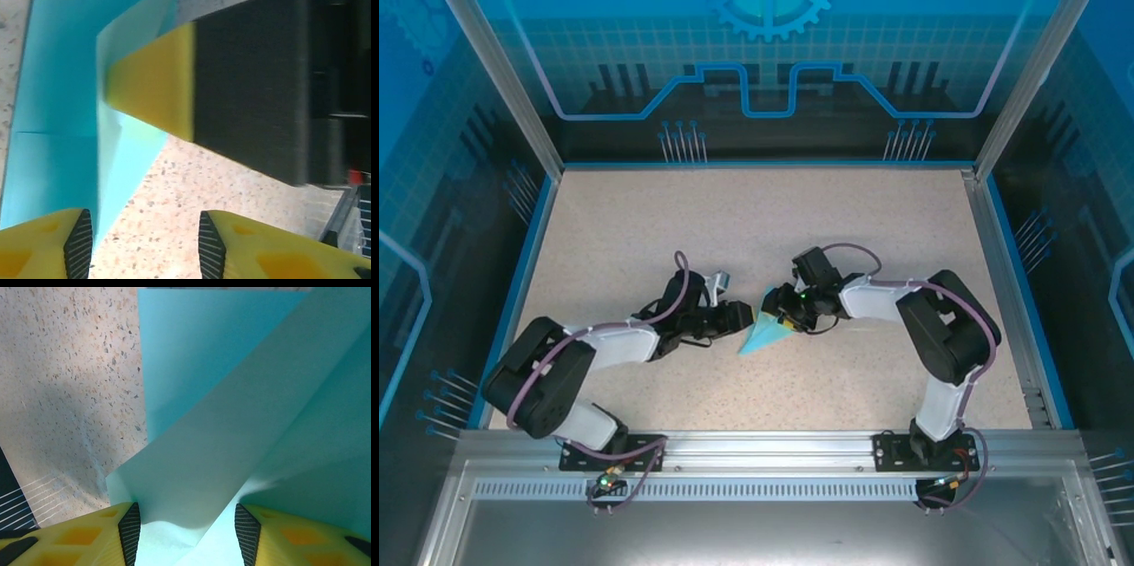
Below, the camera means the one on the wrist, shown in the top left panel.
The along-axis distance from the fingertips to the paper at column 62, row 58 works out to 7.0 cm.
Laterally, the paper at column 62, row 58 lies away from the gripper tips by 3.5 cm to the left.
